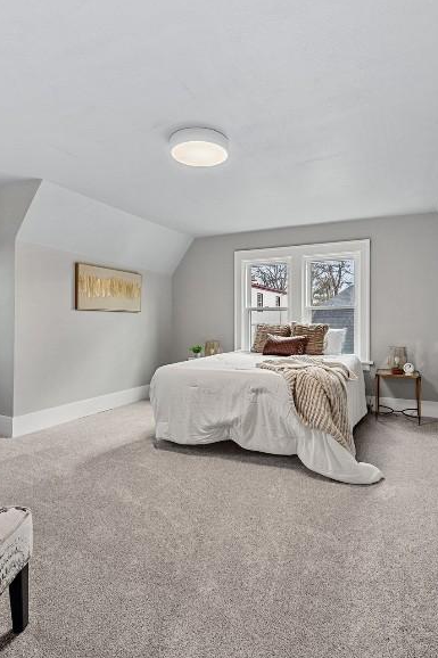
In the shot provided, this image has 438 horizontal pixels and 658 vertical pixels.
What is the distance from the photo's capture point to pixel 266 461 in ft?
11.3

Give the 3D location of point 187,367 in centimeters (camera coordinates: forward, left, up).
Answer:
(390, 28, -35)

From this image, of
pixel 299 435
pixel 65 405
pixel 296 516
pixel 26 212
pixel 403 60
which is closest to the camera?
pixel 403 60

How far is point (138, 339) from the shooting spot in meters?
6.12

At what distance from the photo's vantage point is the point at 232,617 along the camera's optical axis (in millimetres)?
1668

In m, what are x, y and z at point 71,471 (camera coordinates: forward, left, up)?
(3.31, 1.12, -1.09)

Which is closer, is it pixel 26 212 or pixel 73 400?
pixel 26 212

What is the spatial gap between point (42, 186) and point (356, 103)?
290 centimetres

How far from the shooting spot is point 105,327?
5524mm

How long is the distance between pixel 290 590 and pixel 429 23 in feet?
8.43

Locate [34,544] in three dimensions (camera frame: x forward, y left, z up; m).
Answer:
(2.25, 0.95, -1.11)

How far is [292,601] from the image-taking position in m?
1.74

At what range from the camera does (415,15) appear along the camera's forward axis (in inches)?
70.4

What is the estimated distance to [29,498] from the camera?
284 centimetres

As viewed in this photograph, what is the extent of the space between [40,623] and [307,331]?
158 inches

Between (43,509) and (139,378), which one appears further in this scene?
(139,378)

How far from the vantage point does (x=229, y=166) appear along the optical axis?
358 cm

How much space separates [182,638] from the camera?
5.17ft

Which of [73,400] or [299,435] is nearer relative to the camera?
[299,435]

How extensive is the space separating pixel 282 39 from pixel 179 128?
1093 millimetres

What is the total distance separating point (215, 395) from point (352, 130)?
231 cm

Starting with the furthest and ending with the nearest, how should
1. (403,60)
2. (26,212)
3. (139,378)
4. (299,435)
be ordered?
1. (139,378)
2. (26,212)
3. (299,435)
4. (403,60)

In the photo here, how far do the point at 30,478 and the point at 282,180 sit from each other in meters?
3.25
